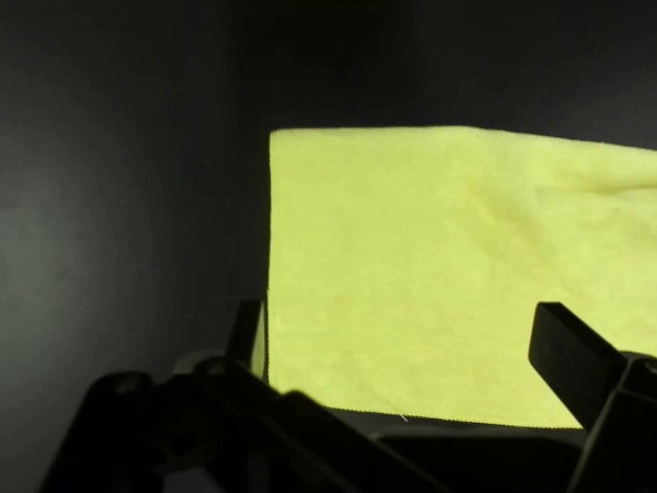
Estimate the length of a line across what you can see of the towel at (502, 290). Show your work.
Real span ≈ 19.0 cm
Edges: (497, 423), (508, 132)
Span in the image = sqrt((508 - 497)^2 + (423 - 132)^2) = 291 px
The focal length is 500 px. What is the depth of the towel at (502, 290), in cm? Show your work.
Distance from the camera = focal length * real span / span in the image = 500 * 19.0 / 291 = 32.6 cm
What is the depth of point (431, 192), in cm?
32.5
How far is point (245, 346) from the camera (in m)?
0.13
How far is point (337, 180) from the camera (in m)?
0.33
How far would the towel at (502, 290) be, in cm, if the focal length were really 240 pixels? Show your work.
Distance from the camera = focal length * real span / span in the image = 240 * 19.0 / 291 = 15.7 cm
